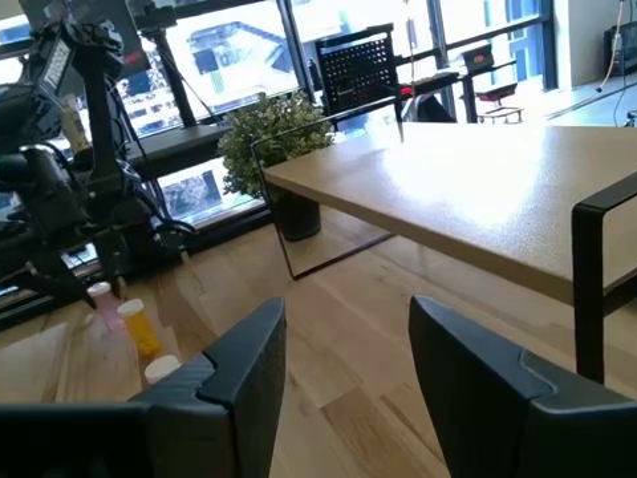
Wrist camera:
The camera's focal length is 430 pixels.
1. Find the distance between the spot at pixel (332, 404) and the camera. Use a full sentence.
The distance from the camera to the spot at pixel (332, 404) is 34.4 cm.
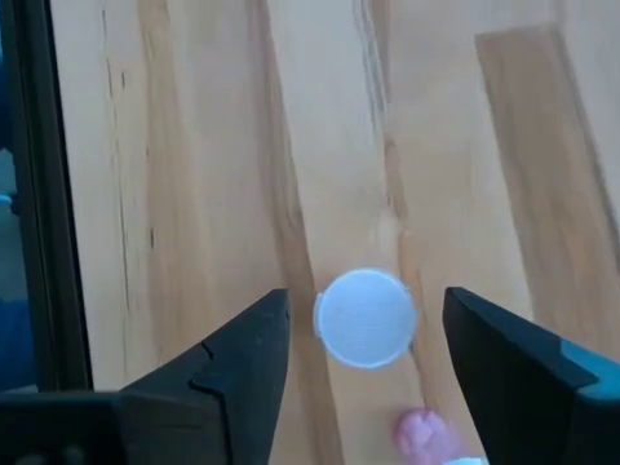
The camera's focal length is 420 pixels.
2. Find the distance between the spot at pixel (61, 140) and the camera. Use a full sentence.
The distance from the camera to the spot at pixel (61, 140) is 18.7 cm.
